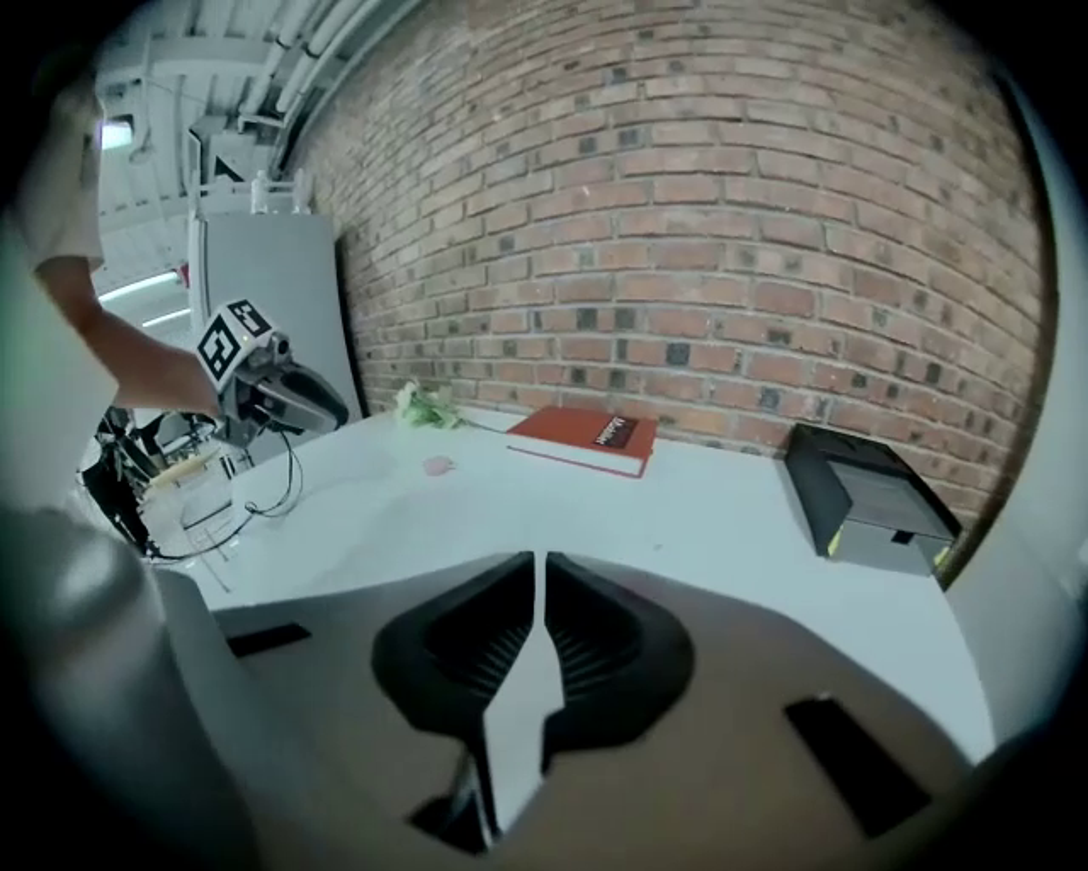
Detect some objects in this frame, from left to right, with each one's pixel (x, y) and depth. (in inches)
green plant: [415, 405]; 22.6 in
pink object: [437, 465]; 17.1 in
red book: [604, 441]; 16.4 in

